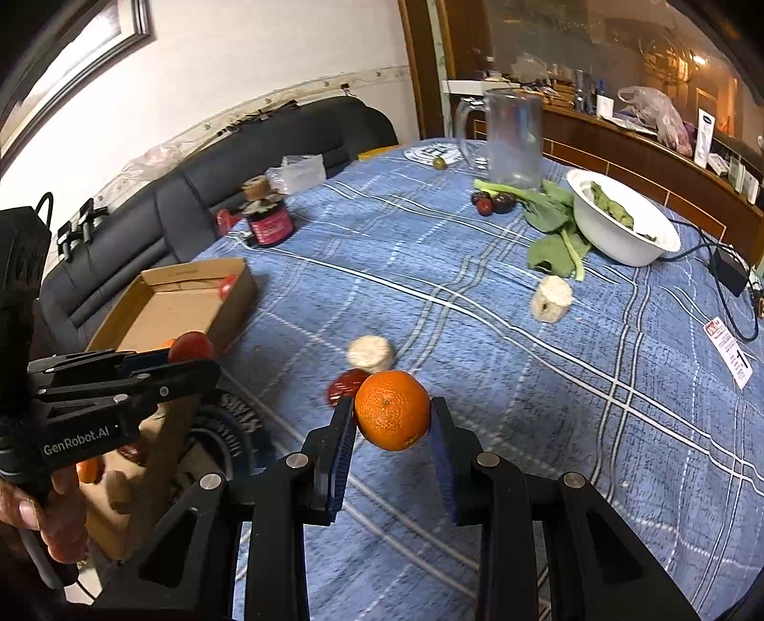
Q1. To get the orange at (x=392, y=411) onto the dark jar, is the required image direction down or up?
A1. Up.

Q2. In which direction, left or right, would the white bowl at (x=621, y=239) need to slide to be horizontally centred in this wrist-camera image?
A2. Left.

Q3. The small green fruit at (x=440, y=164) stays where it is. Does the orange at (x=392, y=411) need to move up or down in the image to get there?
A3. Up.

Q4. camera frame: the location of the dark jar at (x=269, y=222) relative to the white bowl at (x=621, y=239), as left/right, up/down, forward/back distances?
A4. Left: 36.7 centimeters / up: 4.6 centimeters / forward: 11.8 centimeters.

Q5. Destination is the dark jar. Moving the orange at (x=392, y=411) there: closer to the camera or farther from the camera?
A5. Farther.

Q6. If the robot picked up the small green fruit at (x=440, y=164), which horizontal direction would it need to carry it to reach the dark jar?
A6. Left.

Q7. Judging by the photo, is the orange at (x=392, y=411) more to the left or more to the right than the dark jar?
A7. Right.

